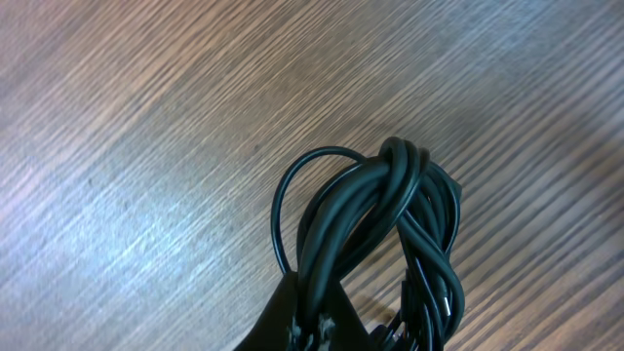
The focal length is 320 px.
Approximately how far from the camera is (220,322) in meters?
0.175

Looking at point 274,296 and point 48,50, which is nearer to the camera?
point 274,296

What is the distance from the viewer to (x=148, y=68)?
0.160 metres

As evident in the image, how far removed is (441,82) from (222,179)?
0.126 meters

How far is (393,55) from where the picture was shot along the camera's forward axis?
0.539ft

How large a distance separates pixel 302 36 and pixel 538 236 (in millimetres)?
170

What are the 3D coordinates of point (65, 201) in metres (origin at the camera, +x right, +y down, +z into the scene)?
(-0.131, 0.013, 0.165)

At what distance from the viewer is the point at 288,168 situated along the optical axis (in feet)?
0.551

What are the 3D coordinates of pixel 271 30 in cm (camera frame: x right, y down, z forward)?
(-2.1, -7.4, 16.1)

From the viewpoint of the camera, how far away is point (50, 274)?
16.9cm

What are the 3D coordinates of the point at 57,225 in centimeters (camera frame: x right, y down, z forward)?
(-13.6, 2.6, 16.7)

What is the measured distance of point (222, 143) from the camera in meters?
0.166

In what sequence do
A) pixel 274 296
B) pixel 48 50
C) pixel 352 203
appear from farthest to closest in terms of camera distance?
pixel 48 50
pixel 352 203
pixel 274 296

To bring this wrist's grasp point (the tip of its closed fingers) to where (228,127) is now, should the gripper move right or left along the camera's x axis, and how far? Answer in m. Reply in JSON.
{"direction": "left", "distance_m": 0.043}

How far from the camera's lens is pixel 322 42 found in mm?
162

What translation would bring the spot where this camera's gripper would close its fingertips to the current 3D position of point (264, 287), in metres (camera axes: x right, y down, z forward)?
(-0.025, 0.027, 0.079)

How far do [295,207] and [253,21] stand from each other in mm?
98

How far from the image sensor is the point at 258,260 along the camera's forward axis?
0.565 ft

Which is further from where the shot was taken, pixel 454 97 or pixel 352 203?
pixel 454 97

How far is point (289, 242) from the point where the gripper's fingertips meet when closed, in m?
0.077

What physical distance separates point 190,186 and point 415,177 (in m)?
0.116

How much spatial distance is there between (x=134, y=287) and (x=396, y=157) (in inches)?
6.14

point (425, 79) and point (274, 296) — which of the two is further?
point (425, 79)

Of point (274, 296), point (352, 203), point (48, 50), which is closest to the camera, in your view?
point (274, 296)

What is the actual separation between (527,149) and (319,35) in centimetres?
12.9

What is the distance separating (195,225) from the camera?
169 mm

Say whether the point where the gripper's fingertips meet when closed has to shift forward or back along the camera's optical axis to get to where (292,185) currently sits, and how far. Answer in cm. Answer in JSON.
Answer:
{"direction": "forward", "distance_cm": 7.4}
